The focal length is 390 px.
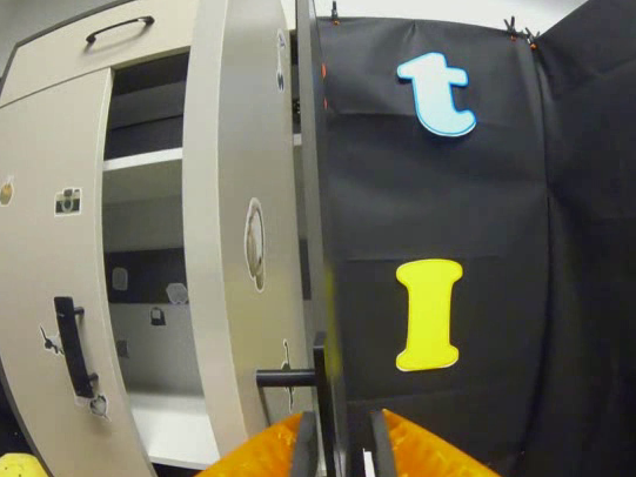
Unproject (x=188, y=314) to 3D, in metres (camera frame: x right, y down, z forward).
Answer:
(-0.268, 0.176, 0.733)

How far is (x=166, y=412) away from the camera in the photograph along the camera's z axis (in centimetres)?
58.5

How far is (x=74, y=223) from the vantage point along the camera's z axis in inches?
15.76

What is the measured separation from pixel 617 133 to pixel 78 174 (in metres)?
1.016

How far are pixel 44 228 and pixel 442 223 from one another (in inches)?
32.53

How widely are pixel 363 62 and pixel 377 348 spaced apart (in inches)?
33.14

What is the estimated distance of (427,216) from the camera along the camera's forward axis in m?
0.888

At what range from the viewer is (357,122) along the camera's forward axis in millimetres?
886

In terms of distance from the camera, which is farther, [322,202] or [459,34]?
[459,34]

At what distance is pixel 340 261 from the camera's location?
88.4cm

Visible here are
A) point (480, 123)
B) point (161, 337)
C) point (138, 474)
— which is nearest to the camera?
point (138, 474)

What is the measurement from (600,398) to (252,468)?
0.944 m

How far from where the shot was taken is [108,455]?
396mm

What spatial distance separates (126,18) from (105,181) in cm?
29.3

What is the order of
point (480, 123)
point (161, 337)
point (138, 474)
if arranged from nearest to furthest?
point (138, 474) < point (161, 337) < point (480, 123)

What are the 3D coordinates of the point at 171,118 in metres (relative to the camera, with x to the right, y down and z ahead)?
(-0.311, -0.286, 0.715)

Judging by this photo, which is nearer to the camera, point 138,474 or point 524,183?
point 138,474

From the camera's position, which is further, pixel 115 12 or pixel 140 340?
pixel 140 340

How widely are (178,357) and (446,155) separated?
0.829m

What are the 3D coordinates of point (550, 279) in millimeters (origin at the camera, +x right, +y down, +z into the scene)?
(629, 124, 879)

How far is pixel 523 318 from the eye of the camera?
0.887m

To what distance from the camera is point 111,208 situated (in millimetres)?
737

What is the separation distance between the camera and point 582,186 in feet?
2.491
